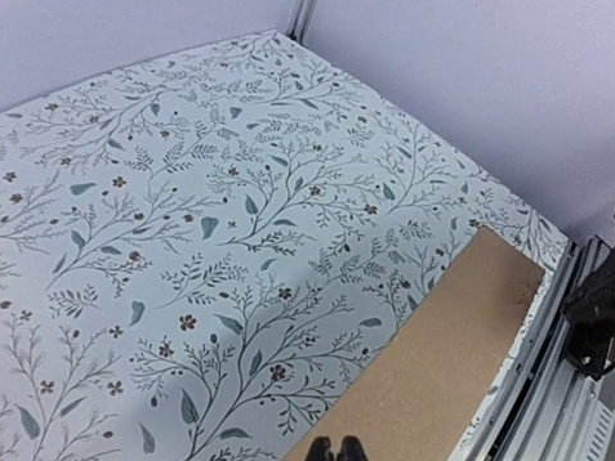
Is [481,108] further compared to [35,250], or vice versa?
[481,108]

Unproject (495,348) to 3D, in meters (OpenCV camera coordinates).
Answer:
(0.108, 0.069, 0.233)

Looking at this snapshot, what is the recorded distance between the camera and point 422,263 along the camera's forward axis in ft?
1.714

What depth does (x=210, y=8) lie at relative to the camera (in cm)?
69.8

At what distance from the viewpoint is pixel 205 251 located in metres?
0.455

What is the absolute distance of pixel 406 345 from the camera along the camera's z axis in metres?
0.224

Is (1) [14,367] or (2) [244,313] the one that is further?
(2) [244,313]

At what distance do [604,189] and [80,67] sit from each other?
0.861m

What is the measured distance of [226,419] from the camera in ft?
1.138

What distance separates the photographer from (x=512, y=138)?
697 mm

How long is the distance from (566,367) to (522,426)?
0.397 ft

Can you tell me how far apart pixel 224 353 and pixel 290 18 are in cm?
74.7

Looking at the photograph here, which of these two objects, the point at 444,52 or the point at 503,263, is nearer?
the point at 503,263

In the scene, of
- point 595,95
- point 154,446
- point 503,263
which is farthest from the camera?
point 595,95

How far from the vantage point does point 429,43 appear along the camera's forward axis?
0.721 metres

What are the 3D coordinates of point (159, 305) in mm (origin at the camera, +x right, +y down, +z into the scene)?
(-142, 72, 401)

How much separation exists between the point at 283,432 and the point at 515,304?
0.722 feet

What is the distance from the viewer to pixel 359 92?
76.0cm

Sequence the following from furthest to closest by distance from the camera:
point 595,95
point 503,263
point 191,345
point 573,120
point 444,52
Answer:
point 444,52, point 573,120, point 595,95, point 191,345, point 503,263

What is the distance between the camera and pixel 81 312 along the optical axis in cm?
37.3

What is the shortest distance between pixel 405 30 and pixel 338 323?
0.576m

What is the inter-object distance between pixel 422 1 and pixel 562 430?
0.705 meters

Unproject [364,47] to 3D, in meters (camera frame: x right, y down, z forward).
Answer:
(0.110, -0.366, 0.819)
